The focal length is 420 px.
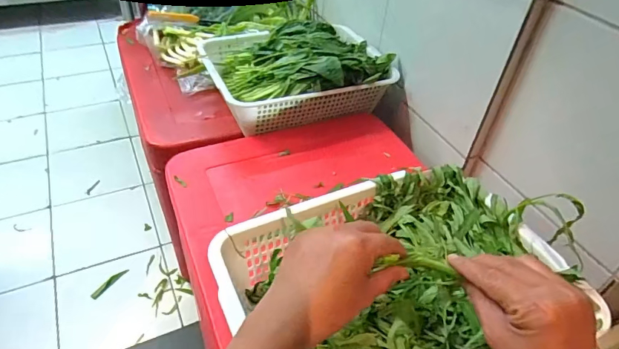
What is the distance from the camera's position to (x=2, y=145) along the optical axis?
5.959 feet

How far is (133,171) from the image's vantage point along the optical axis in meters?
1.693

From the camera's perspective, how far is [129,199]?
160.1 cm

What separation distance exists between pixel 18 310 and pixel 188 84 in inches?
32.85

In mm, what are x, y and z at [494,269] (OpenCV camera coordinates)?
(157, 81, 358)

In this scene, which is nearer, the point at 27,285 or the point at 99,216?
the point at 27,285

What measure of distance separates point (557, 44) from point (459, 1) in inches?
15.69

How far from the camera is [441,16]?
101.8 cm

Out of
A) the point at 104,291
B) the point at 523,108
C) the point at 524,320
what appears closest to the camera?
the point at 524,320

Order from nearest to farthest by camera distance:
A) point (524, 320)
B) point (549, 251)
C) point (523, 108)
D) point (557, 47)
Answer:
1. point (524, 320)
2. point (549, 251)
3. point (557, 47)
4. point (523, 108)

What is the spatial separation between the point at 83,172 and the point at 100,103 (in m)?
0.579

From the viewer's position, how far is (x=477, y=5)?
955 millimetres

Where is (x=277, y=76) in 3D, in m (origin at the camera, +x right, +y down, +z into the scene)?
(-0.067, -0.206, 0.889)

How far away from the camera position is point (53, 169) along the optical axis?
168.8cm

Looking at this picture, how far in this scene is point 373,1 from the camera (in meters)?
1.211

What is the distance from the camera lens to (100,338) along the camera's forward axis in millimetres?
1170

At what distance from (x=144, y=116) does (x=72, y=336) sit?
2.215 feet

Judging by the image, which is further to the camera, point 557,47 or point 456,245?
point 557,47

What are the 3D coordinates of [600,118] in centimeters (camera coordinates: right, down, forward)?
(42.4, -8.2, 61.3)

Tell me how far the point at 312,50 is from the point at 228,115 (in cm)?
24.4

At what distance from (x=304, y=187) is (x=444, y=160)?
31.7 centimetres

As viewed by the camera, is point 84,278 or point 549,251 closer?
point 549,251

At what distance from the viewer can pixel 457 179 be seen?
656mm
